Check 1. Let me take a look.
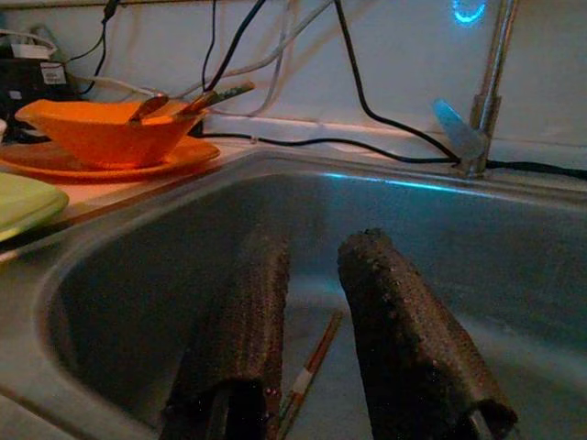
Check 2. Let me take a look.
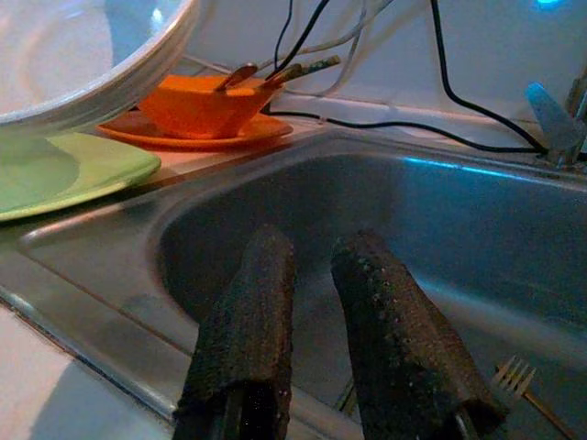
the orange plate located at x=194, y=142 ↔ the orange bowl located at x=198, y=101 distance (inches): 1.6
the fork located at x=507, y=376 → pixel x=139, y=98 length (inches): 15.1
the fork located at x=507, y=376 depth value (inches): 13.5
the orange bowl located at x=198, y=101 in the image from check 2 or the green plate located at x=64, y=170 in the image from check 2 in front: green plate
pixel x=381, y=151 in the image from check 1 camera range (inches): 18.7
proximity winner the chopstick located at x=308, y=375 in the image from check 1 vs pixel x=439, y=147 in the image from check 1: chopstick located at x=308, y=375 in the image from check 1
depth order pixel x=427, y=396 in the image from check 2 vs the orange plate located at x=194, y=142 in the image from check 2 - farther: orange plate located at x=194, y=142 in the image from check 2
